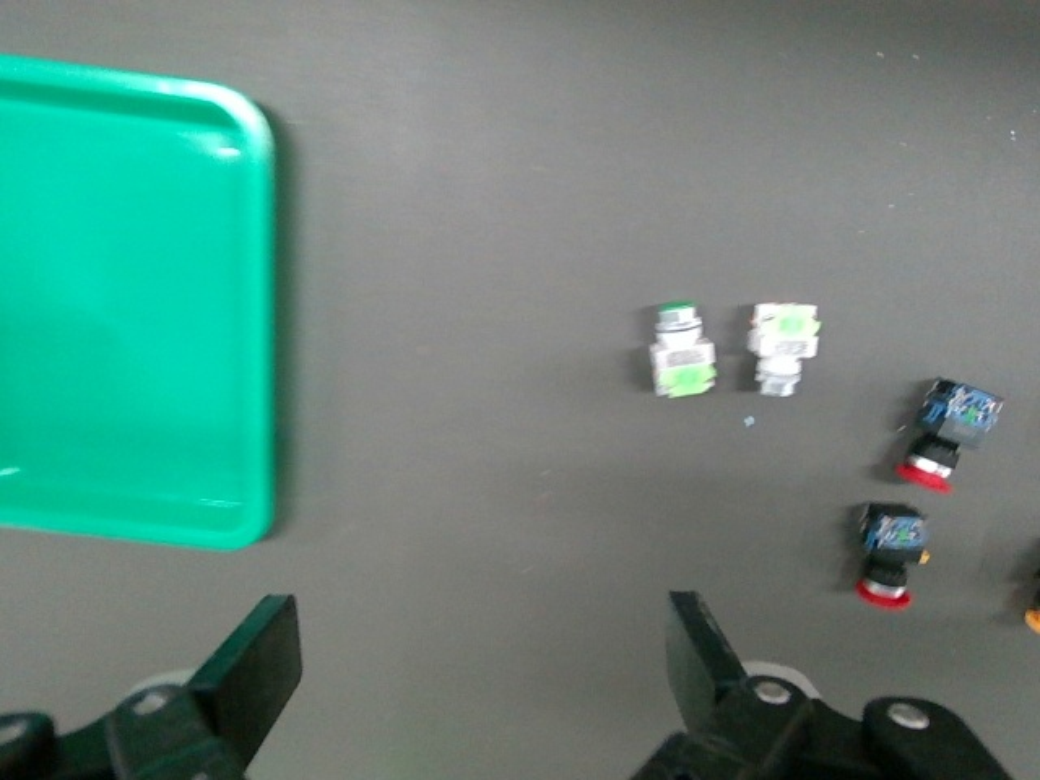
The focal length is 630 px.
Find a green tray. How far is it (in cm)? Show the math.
Pixel: (138, 182)
Edges: (136, 73), (136, 538)
Apparent size = 538 − 73 = 465 px
True size ≈ 32.7 cm
Distance from the camera = focal length × true size ÷ apparent size = 630 × 32.7 ÷ 465 = 44.3 cm
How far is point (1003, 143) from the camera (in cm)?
41.3
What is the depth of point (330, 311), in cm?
45.5
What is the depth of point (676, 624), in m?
0.14
